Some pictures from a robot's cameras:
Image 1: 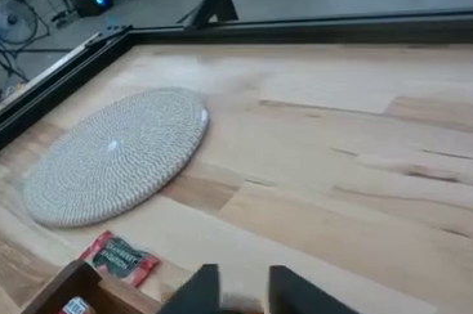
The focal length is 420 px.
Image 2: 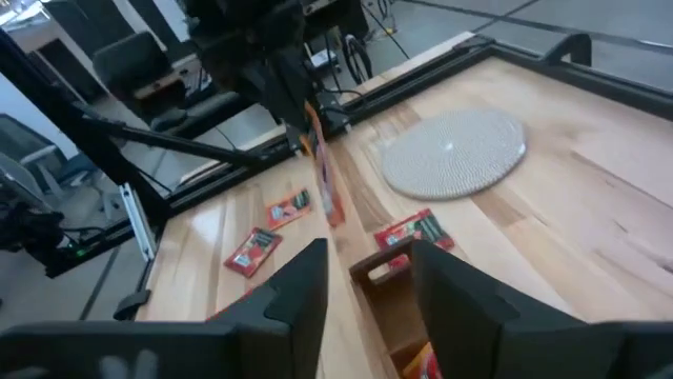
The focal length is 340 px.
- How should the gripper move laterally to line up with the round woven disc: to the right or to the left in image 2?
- right
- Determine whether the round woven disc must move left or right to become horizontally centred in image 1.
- right
